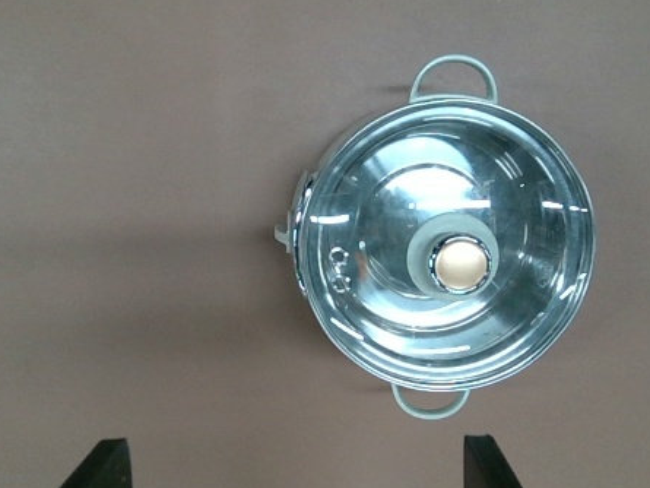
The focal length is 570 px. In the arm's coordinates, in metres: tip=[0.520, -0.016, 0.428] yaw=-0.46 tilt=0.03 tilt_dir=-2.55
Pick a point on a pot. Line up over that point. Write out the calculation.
Pot: pixel (437, 234)
Spot straight below the gripper: (324, 258)
Offset right in the image ≈ 0.085 m
Offset up in the image ≈ 0.025 m
Image right, in the arm's axes = (cos(yaw), sin(yaw)) = (cos(-0.46), sin(-0.46)) = (0.896, -0.444)
Image up, in the arm's axes = (-sin(yaw), cos(yaw)) = (0.444, 0.896)
Move = offset right × image right + offset up × image up = 0.085 × (0.896, -0.444) + 0.025 × (0.444, 0.896) = (0.087, -0.015) m
Goal = tip + move = (0.520, -0.016) + (0.087, -0.015) = (0.607, -0.031) m
Distance to move = √(0.087² + (-0.015)²) = 0.088 m
Lined up already (within 0.02 m)? 0.088 ≥ 0.02, so no
